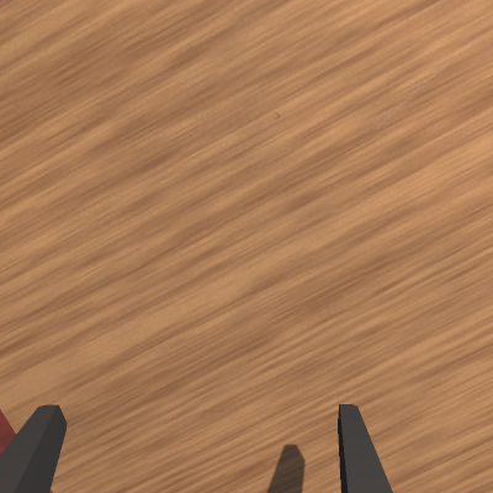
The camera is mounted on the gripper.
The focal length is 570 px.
The Euclidean distance from the gripper fingertips to the point at <203, 418> is 0.031 m.
